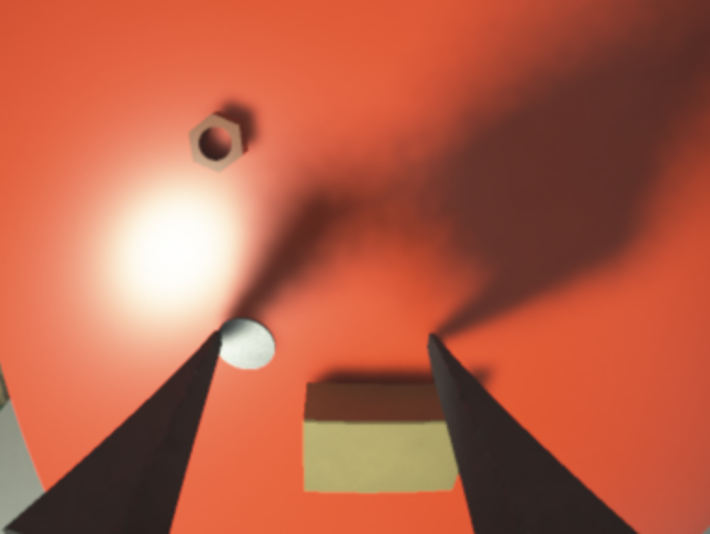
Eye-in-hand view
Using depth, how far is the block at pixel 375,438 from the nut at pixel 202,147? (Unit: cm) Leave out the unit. 11.8
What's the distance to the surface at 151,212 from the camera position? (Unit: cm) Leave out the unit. 13.7
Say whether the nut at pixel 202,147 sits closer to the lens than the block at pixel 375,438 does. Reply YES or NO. YES
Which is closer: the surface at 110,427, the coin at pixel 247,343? coin at pixel 247,343
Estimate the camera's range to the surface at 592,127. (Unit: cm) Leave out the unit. 12.9
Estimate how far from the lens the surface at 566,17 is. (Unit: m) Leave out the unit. 0.113
